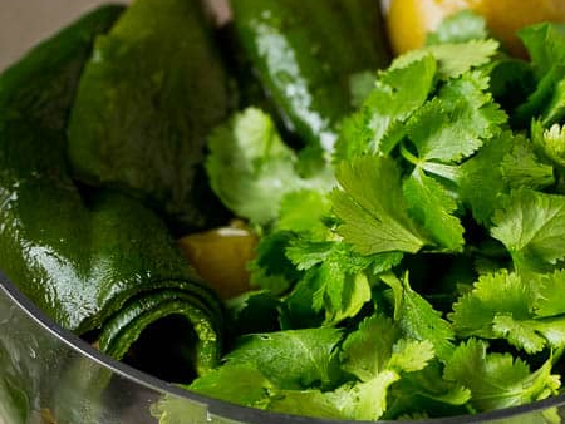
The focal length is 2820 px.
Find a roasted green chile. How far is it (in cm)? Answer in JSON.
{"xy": [72, 228], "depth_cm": 71.3}
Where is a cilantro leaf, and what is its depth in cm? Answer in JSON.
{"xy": [530, 307], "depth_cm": 66.8}
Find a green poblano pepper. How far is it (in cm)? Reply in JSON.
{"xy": [152, 104], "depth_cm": 76.2}
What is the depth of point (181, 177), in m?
0.757
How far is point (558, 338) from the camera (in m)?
0.660
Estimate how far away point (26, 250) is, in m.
0.710
